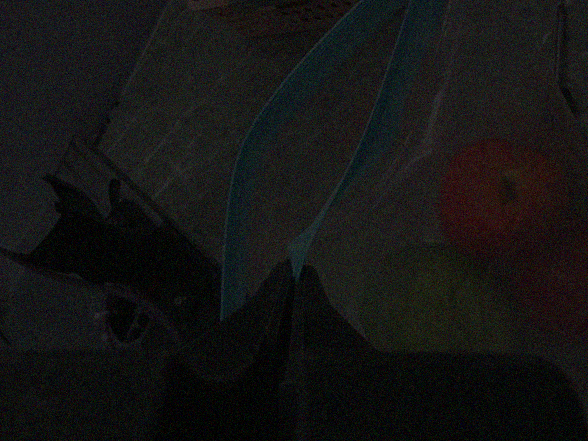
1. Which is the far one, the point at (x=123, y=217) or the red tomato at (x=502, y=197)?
It would be the point at (x=123, y=217).
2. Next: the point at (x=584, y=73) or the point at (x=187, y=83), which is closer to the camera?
Going with the point at (x=584, y=73).
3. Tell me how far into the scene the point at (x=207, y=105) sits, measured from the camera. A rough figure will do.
0.56 metres or so.
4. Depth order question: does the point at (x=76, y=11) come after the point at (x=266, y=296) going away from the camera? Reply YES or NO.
YES
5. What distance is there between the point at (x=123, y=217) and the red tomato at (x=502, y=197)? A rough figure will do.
I get 0.47 metres.
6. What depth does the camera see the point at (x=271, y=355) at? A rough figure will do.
Depth: 0.08 metres.
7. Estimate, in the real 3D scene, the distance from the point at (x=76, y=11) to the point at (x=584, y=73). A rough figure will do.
About 0.63 metres, straight-line.
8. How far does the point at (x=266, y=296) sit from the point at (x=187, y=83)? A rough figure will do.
About 0.53 metres apart.
